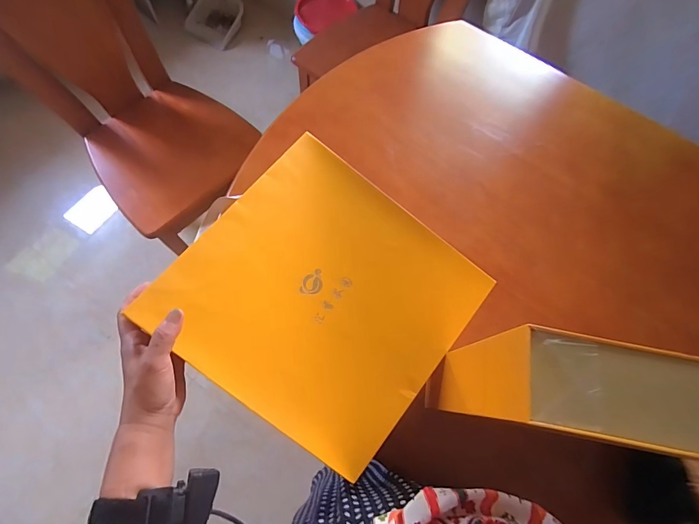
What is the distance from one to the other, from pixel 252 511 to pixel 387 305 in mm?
1013

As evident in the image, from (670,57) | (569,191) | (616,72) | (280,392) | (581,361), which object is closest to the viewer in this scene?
(581,361)

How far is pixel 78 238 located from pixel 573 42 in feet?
6.03

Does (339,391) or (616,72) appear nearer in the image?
(339,391)

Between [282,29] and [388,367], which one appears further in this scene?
[282,29]

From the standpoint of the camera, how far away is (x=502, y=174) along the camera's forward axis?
615 mm

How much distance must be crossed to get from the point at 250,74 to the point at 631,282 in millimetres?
1681

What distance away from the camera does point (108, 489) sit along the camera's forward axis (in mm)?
315

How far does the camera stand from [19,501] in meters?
1.14

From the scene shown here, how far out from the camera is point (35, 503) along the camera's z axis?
1164 millimetres

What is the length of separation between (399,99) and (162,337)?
0.54 m

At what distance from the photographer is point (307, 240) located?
45.4 centimetres

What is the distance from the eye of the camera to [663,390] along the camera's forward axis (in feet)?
0.86

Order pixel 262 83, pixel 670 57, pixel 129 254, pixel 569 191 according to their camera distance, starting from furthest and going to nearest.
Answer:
pixel 262 83 > pixel 129 254 > pixel 670 57 > pixel 569 191

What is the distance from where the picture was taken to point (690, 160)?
0.54 metres

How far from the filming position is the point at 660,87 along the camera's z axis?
84.5 centimetres

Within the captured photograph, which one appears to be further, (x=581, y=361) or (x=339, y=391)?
(x=339, y=391)

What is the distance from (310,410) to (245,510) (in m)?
0.93

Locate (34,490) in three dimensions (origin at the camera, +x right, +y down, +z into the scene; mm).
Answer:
(-1016, 738, 1166)

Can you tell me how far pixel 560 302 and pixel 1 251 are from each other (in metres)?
1.98

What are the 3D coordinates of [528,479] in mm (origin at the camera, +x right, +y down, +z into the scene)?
(275, 335, 556)

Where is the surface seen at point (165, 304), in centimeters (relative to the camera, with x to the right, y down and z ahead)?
(-19.0, 4.4, 37.2)

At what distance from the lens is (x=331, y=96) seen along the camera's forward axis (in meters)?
0.66
